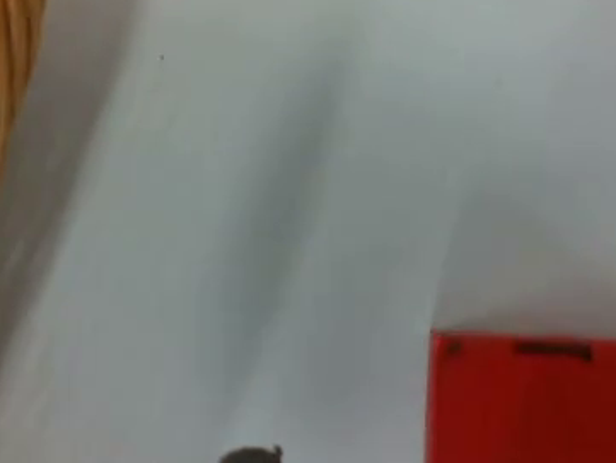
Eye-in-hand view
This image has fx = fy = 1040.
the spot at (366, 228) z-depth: 8.7 in
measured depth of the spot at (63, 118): 9.1 in
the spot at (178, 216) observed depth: 8.9 in
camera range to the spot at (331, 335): 8.6 in
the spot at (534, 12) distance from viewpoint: 8.7 in
